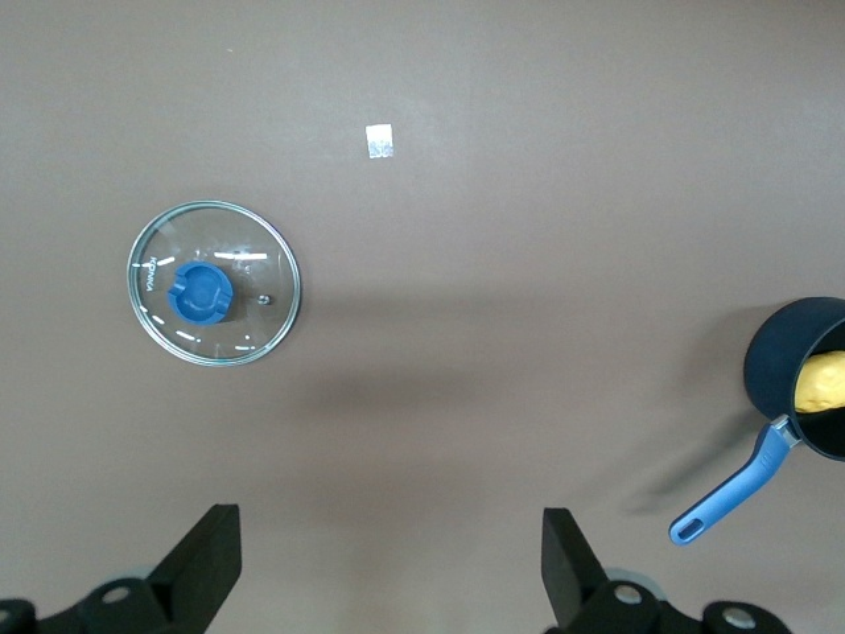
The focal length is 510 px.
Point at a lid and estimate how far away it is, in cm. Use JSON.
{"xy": [213, 274], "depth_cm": 50.3}
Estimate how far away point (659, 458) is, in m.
0.622
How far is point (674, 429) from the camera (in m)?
0.613
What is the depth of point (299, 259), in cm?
53.6
